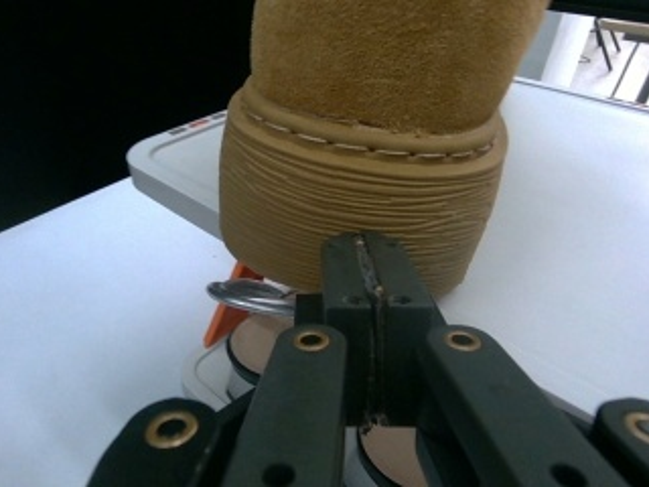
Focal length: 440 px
Q1. Camera distance of the tan boot at pixel (368, 130)?
A1. About 9.7 centimeters from the camera.

Q2. Could you estimate how far the spot at (556, 329) is from the camera?
A2. 12.3 centimeters.

Q3. At what distance from the camera does the white rack at pixel (639, 191) appear?
A3. Close to 18.8 centimeters.

